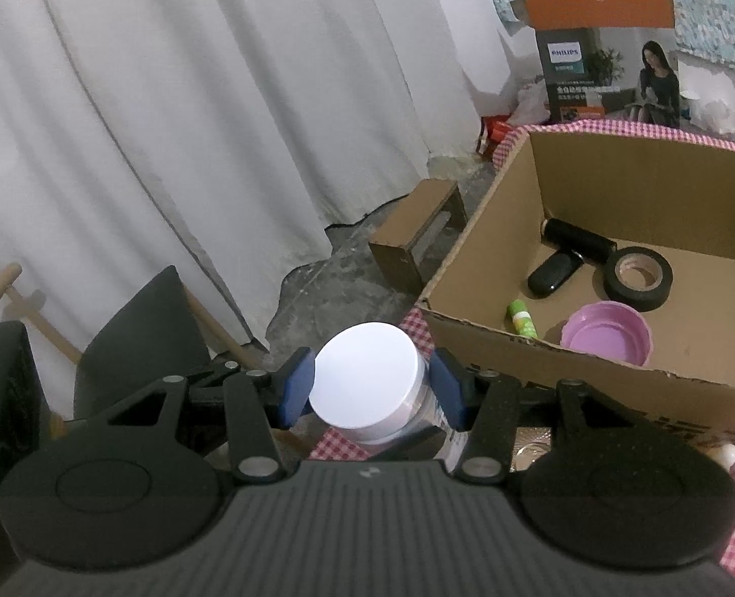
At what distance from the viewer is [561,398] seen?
0.258 ft

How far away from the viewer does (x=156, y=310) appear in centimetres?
68.5

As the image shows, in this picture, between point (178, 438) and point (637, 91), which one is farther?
point (637, 91)

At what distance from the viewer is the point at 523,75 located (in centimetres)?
151.0

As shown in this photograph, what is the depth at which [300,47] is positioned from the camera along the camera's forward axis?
0.99 metres

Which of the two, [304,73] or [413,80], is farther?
[413,80]

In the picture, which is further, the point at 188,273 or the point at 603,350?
the point at 188,273

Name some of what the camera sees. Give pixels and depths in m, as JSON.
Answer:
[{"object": "glue stick", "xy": [521, 318], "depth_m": 0.283}, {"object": "cardboard box", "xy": [526, 348], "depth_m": 0.164}, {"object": "tape roll", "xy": [638, 273], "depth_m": 0.272}, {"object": "purple lid", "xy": [605, 332], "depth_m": 0.248}]

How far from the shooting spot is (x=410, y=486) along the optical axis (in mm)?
55

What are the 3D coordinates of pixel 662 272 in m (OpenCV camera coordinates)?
(0.250, -0.016, 0.248)

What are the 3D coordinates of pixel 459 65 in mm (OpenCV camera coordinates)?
(343, -860, 1182)

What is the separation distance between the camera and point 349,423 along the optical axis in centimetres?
12.4

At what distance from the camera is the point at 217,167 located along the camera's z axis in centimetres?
95.3

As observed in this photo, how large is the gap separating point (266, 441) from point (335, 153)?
1.27 m

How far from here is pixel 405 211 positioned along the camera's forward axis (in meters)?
1.02

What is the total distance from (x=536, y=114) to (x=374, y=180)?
684 mm

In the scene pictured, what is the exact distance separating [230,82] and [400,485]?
111.8 centimetres

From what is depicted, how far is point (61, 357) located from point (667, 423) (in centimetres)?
113.1
